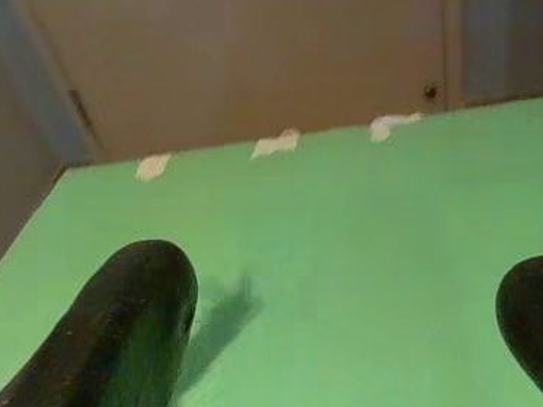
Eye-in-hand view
Depth of the spot at (267, 371) from the viewer? (Unit: mm) Digits only.
374
In this picture, how far from the camera is the spot at (50, 210)? (Unit: mm) Digits only.
632
How far is the spot at (357, 215) from me, looking through this camera? (Unit: mm) Digits only.
479
